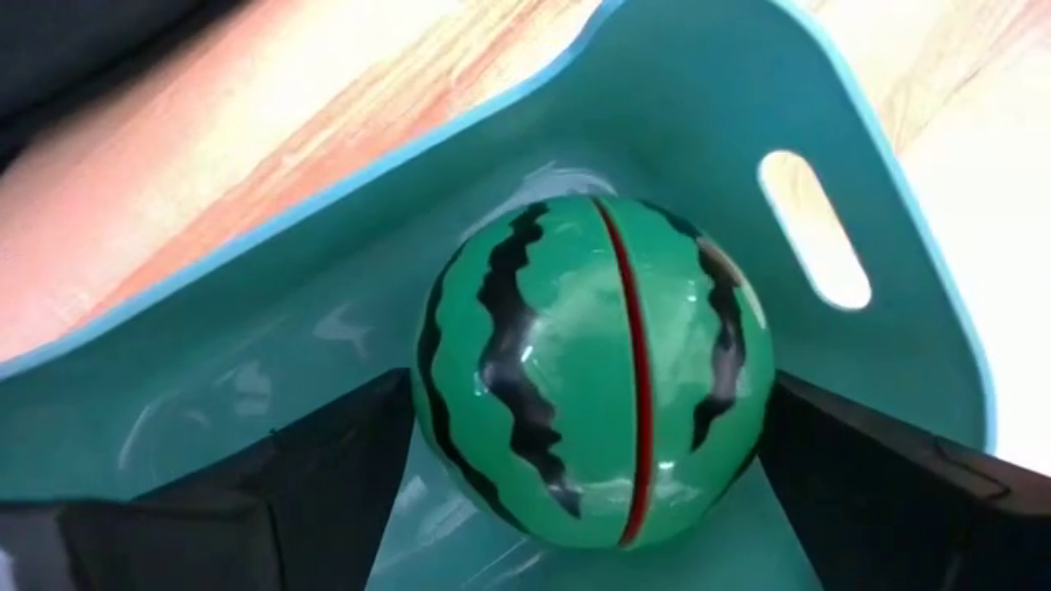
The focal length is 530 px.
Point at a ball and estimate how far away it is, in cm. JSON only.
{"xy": [593, 363], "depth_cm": 7.8}
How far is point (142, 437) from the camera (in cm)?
10.9
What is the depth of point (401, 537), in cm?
12.2
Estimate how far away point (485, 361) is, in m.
0.079
